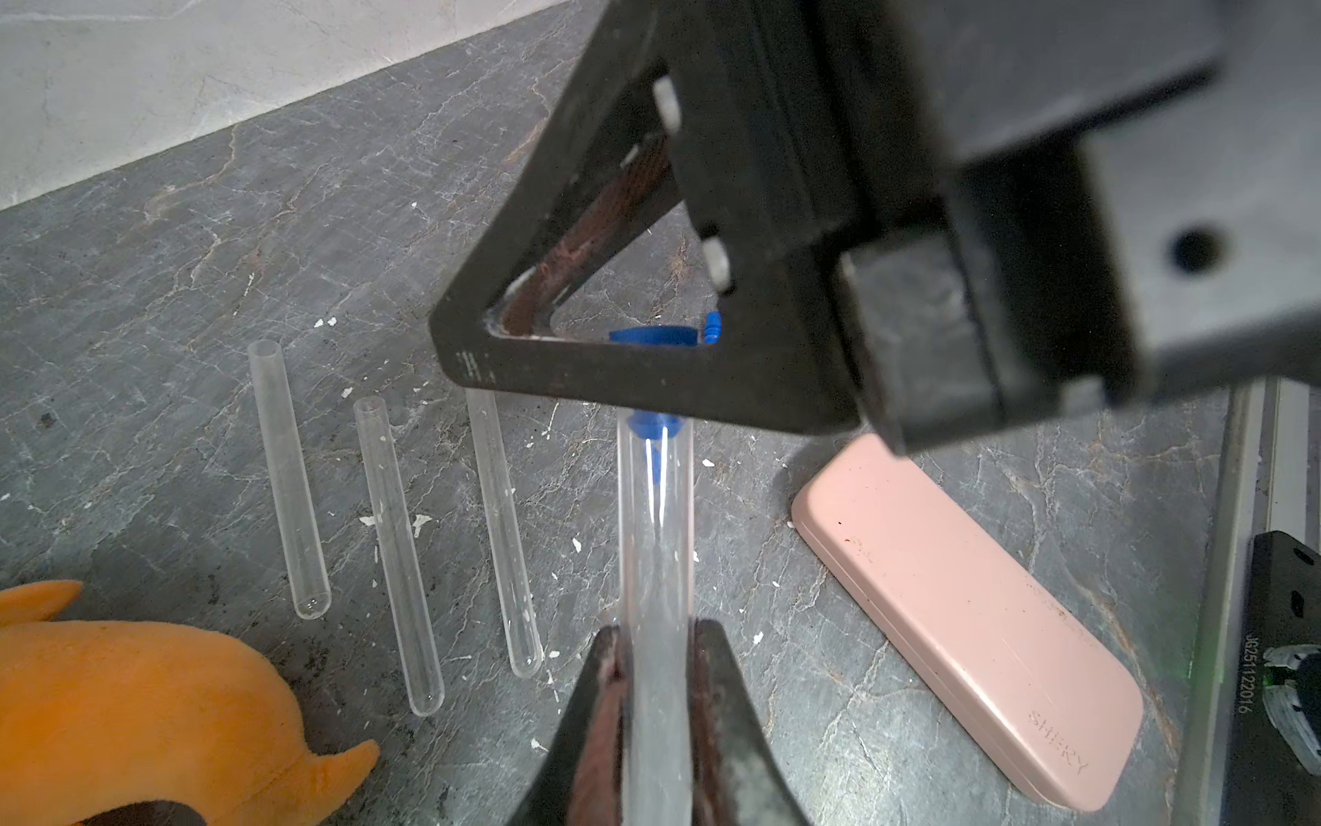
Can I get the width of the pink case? around 7.2 centimetres
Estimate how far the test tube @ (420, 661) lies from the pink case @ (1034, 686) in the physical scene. around 27.4 centimetres
